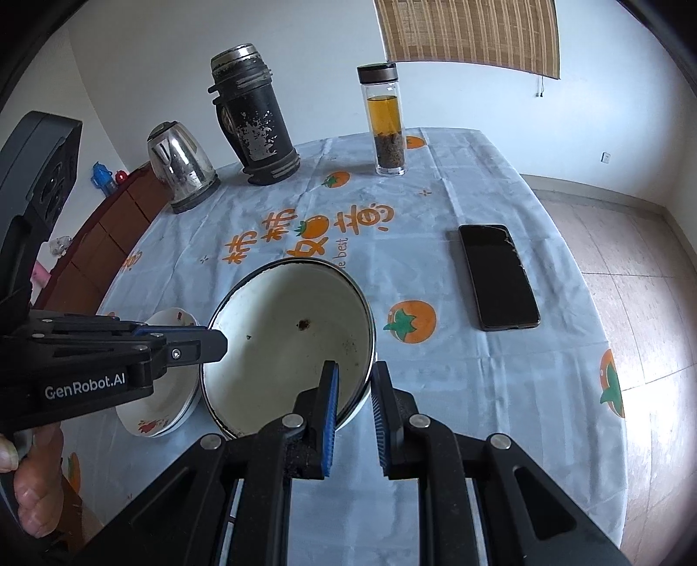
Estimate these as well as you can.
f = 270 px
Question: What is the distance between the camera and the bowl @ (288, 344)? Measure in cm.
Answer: 17.4 cm

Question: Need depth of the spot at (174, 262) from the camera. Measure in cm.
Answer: 44.7 cm

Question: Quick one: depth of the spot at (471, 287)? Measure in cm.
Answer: 29.1 cm

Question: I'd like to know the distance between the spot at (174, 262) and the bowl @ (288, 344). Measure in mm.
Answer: 427 mm

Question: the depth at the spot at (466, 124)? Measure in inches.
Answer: 54.7 in

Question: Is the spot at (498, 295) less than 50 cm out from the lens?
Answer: Yes

